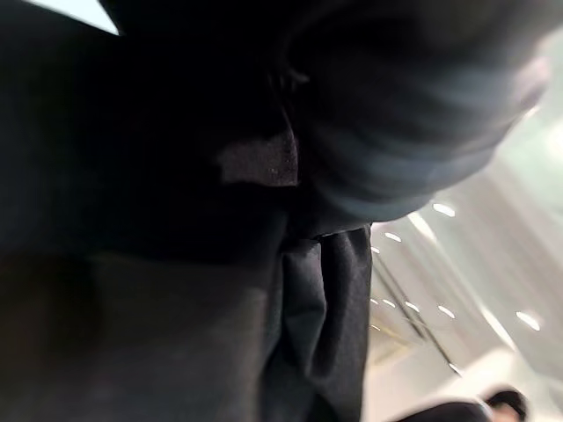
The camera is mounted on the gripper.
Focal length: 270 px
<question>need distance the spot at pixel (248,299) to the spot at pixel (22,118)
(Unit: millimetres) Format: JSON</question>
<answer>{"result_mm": 72}</answer>
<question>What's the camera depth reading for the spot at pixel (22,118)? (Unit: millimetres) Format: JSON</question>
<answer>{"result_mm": 67}</answer>
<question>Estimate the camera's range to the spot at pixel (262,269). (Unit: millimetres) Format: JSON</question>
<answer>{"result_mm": 79}</answer>
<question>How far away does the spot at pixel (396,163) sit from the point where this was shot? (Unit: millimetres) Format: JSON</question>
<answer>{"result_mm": 67}</answer>
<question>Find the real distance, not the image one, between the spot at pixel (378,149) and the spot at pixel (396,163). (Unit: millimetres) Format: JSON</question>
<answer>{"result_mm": 6}</answer>
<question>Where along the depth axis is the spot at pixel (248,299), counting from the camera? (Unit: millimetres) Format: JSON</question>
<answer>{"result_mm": 76}</answer>
